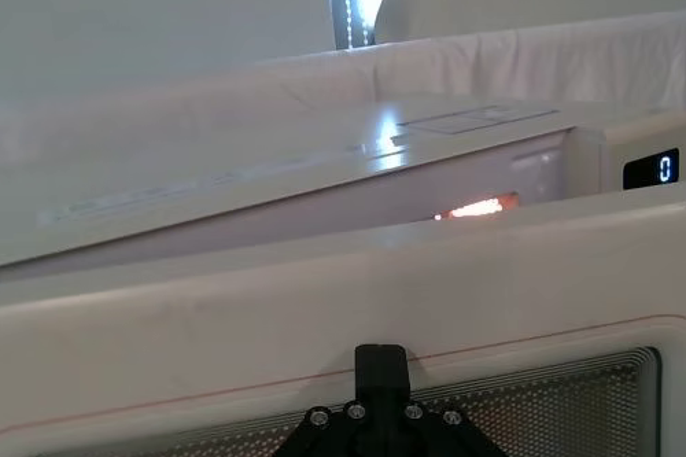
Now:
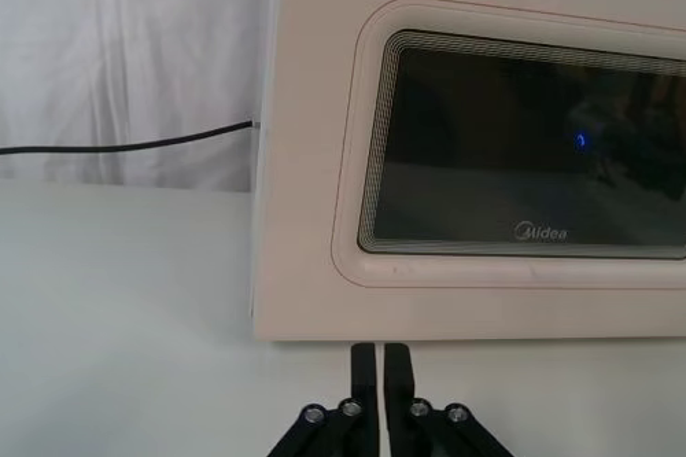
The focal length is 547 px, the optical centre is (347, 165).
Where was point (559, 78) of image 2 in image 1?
hidden
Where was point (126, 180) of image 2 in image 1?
out of view
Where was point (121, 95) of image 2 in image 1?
out of view
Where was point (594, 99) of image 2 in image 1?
hidden
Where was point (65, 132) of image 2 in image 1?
out of view
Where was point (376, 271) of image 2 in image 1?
out of view
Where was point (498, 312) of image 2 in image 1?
out of view
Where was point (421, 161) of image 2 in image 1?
out of view
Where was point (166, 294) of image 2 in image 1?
out of view
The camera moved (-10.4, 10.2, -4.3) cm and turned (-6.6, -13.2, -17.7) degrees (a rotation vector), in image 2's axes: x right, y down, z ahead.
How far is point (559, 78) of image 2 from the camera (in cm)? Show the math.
Match in image 1: hidden, so can't triangulate
Depth ≈ 28.9 cm
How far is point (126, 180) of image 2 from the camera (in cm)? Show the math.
Match in image 1: out of view, so can't triangulate
Depth ≈ 58.9 cm
